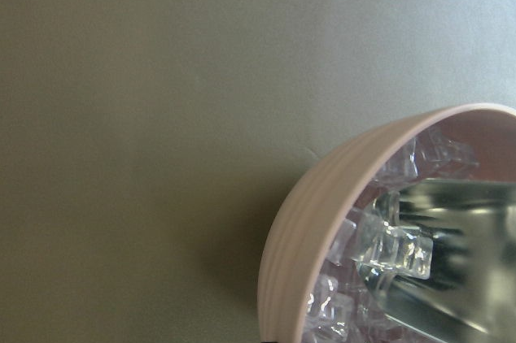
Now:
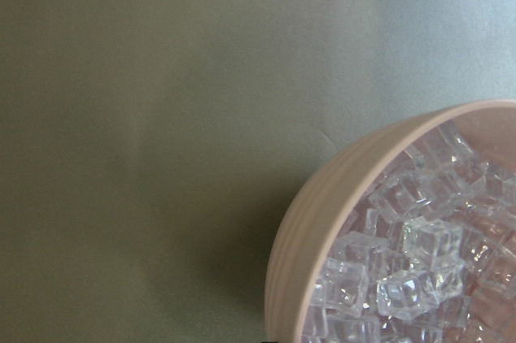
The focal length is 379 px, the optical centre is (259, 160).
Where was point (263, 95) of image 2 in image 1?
[250, 113]
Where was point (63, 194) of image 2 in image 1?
[51, 212]
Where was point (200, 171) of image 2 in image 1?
[187, 188]
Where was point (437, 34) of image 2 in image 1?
[423, 52]
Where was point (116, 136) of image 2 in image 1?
[104, 154]
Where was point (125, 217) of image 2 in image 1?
[113, 233]
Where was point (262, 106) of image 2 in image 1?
[249, 123]
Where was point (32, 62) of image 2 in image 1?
[22, 84]
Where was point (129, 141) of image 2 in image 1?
[117, 159]
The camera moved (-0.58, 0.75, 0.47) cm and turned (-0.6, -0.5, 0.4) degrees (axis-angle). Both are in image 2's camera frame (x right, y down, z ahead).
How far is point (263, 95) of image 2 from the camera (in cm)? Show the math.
Match in image 1: (250, 113)
Lens distortion: small
Without the rotation = (250, 113) rotated by (0.6, 0.5, -0.4) degrees = (253, 109)
Shift in y = 109 - 95 = 14 px
Pixels from centre = 109 - 160 = -51 px
Depth = (focal length * move down - pixels from centre * move ahead) / shift = (379 * 0.75 - (-51) * 0.47) / 14 = (284.25 - (-23.97)) / 14 = 308.22 / 14 = 22.0 cm
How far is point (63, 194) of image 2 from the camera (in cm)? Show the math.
Match in image 1: (51, 212)
Lens distortion: small
Without the rotation = (51, 212) rotated by (0.6, 0.5, -0.4) degrees = (56, 209)
Shift in y = 209 - 194 = 15 px
Pixels from centre = 209 - 160 = 49 px
Depth = (focal length * move down - pixels from centre * move ahead) / shift = (379 * 0.75 - 49 * 0.47) / 15 = (284.25 - 23.03) / 15 = 261.22 / 15 = 17.4 cm
